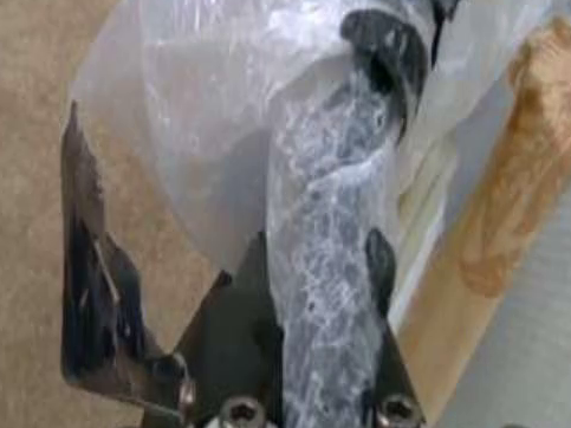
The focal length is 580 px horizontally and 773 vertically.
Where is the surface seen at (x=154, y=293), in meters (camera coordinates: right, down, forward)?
(-0.095, 0.044, 0.409)

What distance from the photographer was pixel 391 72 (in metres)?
0.127

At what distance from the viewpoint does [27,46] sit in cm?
49.7

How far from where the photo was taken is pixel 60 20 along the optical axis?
523 mm

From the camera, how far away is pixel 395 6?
130 millimetres

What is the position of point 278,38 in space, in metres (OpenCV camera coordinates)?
(-0.002, -0.028, 0.129)

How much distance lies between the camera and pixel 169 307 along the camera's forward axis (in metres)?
0.408

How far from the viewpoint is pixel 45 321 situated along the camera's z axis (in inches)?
15.03

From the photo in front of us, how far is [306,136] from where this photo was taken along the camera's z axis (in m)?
0.122

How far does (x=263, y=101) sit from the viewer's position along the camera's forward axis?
5.09 inches

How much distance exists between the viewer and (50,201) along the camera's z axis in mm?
428
